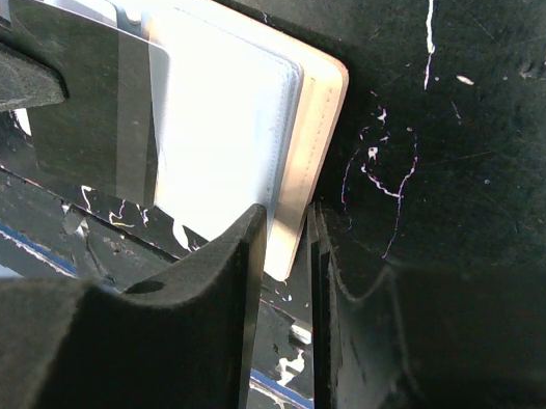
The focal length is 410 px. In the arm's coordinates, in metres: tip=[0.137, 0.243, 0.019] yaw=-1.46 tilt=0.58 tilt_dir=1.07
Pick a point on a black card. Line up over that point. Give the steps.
Black card: pixel (94, 139)
Going straight down, the gripper lands at: (286, 209)
Offset right in the picture ≈ -0.083 m
Offset up in the picture ≈ 0.013 m
Picture right, in the arm's axes = (cos(yaw), sin(yaw)) = (cos(-1.46), sin(-1.46)) = (0.111, -0.994)
Picture up, in the arm's axes = (-sin(yaw), cos(yaw)) = (0.994, 0.111)
Move = offset right × picture right + offset up × picture up = -0.083 × (0.111, -0.994) + 0.013 × (0.994, 0.111) = (0.004, 0.084) m
New position = tip + move = (0.137, 0.243) + (0.004, 0.084) = (0.141, 0.327) m
Length of the move = √(0.004² + 0.084²) = 0.084 m
Already lined up (within 0.02 m)? 0.084 ≥ 0.02, so no
